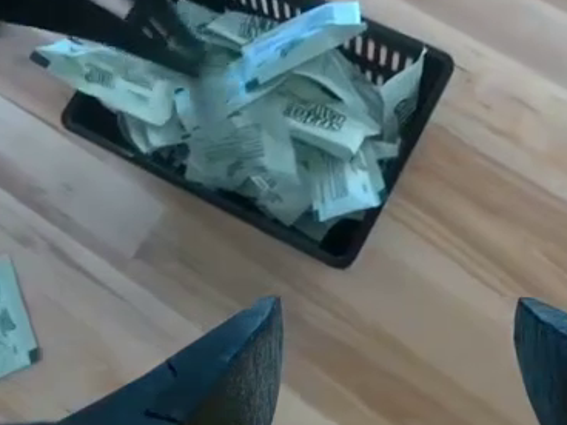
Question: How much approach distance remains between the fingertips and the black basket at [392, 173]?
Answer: about 12.8 centimeters

